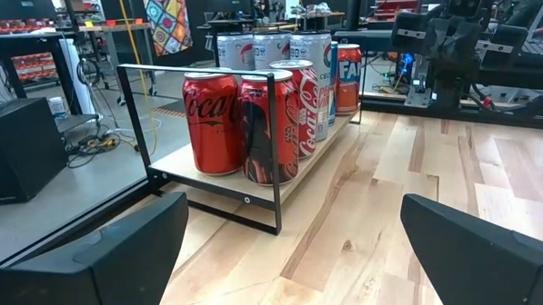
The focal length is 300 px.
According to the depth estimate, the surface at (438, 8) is 19.1 inches from the camera.
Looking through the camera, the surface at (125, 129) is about 119.1 inches away.
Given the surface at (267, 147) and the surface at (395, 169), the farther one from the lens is the surface at (395, 169).
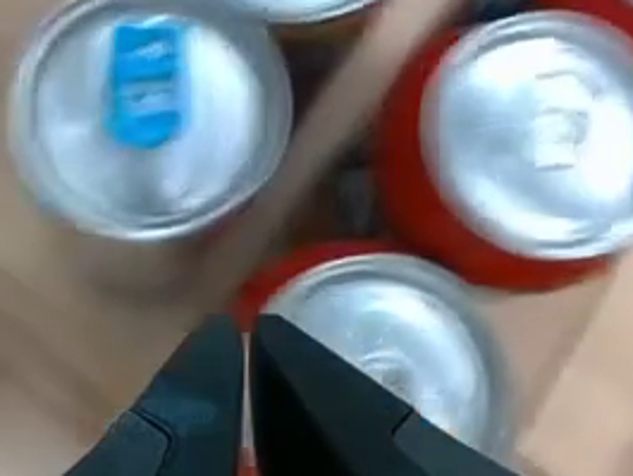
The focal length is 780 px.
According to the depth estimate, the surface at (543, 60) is 6.8 inches from the camera.
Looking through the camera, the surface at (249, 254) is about 11.0 inches away.
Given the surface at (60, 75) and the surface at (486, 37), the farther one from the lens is the surface at (486, 37).
